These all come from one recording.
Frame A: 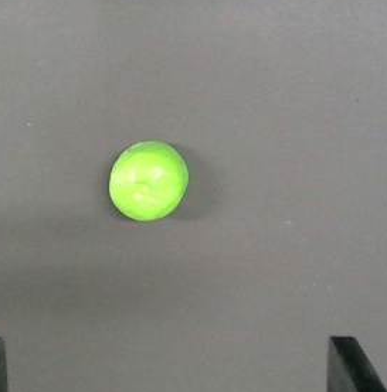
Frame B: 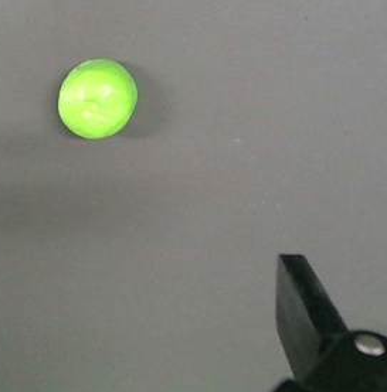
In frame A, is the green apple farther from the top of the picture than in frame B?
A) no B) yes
B

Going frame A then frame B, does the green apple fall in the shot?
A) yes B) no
B

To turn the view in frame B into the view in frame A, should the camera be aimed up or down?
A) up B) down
A

